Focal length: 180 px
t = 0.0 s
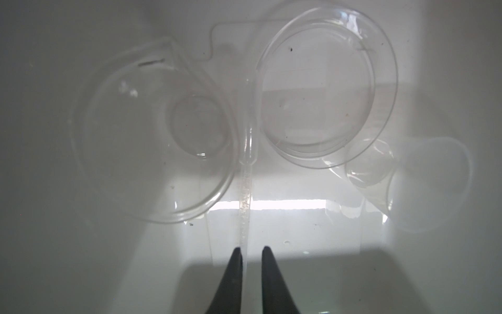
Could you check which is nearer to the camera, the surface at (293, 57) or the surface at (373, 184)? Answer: the surface at (293, 57)
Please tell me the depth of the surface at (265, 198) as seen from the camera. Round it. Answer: 15 centimetres
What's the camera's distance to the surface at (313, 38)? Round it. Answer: 12 centimetres
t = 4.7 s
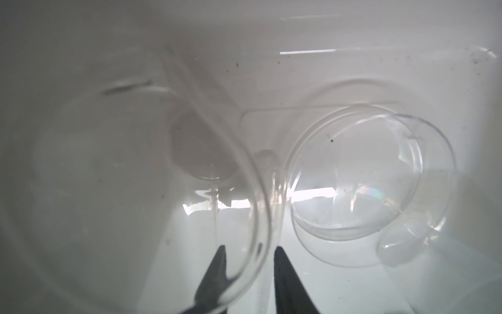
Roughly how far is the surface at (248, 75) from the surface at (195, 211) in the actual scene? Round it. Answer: 9 centimetres
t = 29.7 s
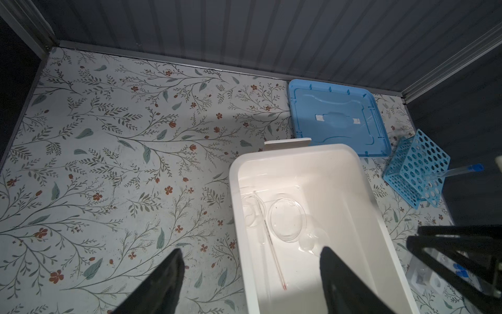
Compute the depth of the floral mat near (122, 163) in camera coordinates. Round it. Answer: 38 centimetres
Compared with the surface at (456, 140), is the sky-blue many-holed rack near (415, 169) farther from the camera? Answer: no
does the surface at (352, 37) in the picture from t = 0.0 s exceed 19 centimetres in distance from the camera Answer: no
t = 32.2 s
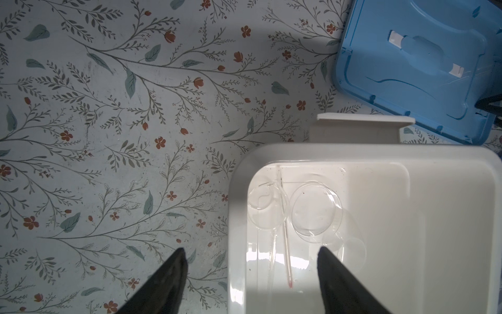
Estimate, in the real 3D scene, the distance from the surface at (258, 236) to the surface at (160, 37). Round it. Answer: 33 centimetres
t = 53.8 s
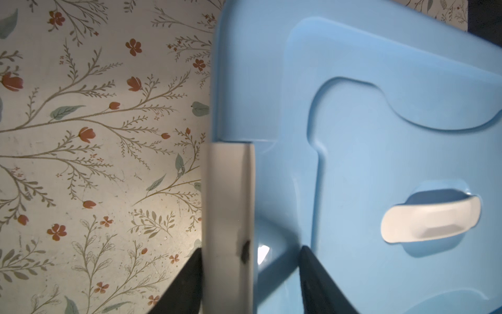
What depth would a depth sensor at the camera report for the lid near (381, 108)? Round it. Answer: 11 centimetres
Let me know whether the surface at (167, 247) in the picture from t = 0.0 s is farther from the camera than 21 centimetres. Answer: no
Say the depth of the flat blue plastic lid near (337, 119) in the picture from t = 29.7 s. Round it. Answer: 57 centimetres
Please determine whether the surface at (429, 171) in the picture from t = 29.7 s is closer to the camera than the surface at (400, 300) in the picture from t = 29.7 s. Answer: no
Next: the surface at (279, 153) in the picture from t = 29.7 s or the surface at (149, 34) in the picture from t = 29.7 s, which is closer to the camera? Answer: the surface at (279, 153) in the picture from t = 29.7 s
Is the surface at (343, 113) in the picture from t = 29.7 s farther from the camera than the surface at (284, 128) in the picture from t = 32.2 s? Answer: yes
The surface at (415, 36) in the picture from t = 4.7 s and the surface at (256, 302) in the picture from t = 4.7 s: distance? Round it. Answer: 20 centimetres
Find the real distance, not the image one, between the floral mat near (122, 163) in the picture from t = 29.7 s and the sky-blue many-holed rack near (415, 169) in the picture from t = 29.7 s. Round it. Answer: 76 centimetres
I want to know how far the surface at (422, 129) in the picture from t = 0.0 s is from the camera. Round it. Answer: 14 centimetres
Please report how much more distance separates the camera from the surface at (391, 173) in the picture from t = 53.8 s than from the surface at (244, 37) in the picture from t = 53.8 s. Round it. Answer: 4 centimetres
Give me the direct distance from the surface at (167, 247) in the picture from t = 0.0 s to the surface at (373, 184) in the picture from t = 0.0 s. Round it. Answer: 18 centimetres
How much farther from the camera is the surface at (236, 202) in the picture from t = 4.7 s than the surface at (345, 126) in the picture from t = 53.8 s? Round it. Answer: 2 centimetres
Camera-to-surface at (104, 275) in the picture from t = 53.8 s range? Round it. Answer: 21 centimetres
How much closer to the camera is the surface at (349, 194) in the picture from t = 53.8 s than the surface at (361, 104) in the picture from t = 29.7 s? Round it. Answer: 51 centimetres
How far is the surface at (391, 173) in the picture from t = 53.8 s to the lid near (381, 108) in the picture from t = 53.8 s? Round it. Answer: 4 centimetres
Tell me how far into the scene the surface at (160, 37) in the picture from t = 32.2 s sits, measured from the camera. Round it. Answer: 27 centimetres
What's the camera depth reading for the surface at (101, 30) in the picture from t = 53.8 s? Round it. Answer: 20 centimetres
